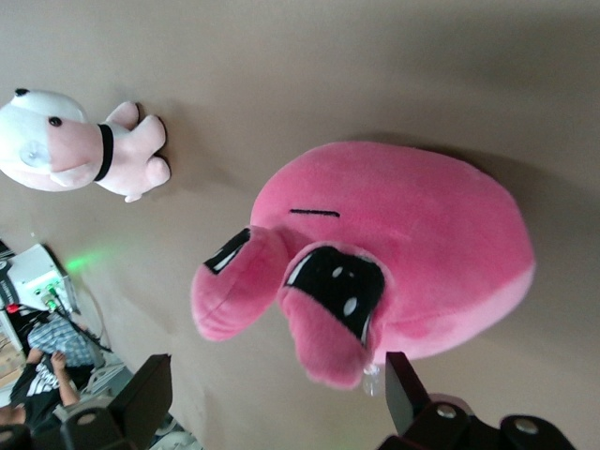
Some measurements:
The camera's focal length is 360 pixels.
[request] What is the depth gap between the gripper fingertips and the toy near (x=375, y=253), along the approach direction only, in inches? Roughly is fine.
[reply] Approximately 1 in.
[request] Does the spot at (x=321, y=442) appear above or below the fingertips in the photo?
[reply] In the photo, the spot at (x=321, y=442) is below the fingertips.
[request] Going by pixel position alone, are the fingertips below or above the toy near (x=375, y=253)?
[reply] The fingertips appear below the toy near (x=375, y=253) in the frame.
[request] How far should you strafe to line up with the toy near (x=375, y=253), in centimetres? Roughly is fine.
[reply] 5 cm to the right, more or less.
